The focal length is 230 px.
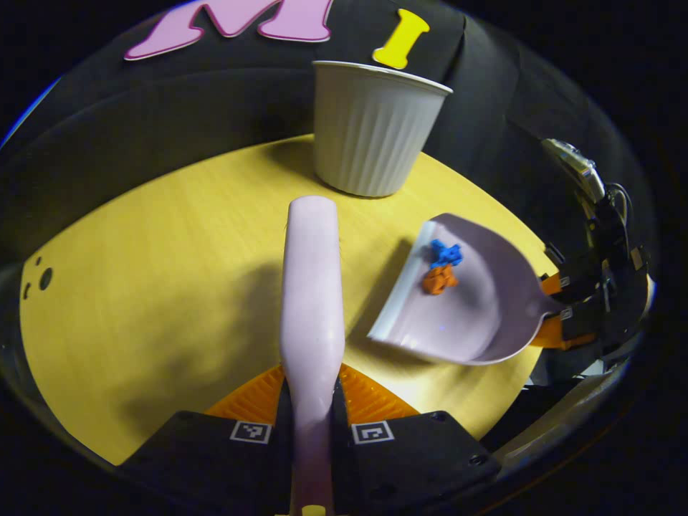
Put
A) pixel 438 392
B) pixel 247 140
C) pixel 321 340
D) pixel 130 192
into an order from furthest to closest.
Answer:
pixel 247 140, pixel 130 192, pixel 438 392, pixel 321 340

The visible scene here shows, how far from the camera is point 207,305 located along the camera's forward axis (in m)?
0.206

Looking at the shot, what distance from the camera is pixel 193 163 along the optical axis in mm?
350

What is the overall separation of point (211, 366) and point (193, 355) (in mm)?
23

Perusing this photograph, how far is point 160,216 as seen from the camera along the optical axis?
0.262 meters

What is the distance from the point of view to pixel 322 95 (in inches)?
9.50

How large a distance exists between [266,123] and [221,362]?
0.488 metres

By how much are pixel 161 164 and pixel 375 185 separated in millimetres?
394

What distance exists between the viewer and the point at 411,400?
0.626 ft

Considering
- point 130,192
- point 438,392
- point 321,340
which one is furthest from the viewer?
point 130,192

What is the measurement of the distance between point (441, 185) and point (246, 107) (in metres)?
0.450

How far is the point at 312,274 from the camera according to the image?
0.127m

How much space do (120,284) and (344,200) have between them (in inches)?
14.11

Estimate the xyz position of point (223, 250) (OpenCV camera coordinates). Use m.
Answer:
(-0.147, -0.011, 0.252)

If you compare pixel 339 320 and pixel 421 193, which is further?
pixel 421 193

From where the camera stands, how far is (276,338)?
0.682 ft

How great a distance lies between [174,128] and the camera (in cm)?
25.0

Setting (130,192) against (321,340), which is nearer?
(321,340)

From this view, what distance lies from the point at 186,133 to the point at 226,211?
20.5 centimetres

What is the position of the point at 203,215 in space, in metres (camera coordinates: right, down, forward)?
(-0.201, -0.072, 0.280)

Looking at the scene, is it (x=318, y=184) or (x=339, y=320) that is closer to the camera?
(x=339, y=320)

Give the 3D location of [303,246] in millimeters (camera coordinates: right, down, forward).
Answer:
(-24, -8, 135)

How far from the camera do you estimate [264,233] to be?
0.924ft
